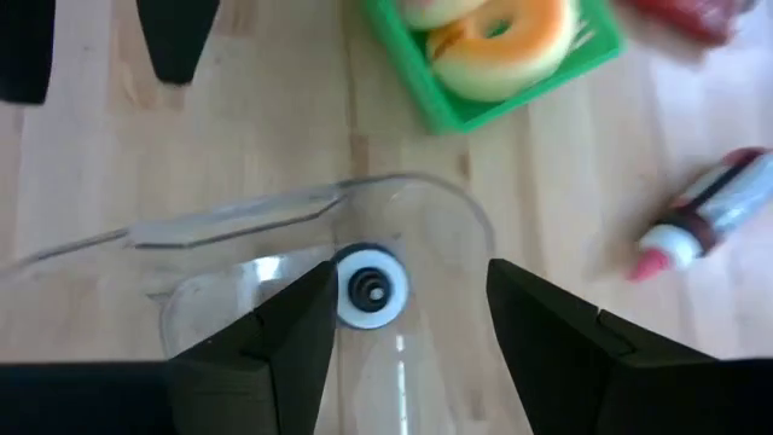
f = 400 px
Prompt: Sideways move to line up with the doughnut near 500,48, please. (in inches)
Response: 2.1 in to the right.

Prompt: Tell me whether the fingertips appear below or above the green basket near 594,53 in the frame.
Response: Below.

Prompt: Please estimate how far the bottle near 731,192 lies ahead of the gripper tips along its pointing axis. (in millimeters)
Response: Approx. 133 mm.

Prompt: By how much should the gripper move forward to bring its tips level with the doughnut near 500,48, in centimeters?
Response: Approx. 13.7 cm.

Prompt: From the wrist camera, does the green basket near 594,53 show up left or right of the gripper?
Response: Right.

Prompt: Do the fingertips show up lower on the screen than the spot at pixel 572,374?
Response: No.

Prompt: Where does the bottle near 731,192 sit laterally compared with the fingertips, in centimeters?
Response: 20.2 cm to the right.

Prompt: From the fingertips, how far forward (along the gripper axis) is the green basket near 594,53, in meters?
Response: Approx. 0.136 m.

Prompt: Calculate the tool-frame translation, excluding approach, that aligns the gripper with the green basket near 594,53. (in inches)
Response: 4.1 in to the right, 2.5 in up.

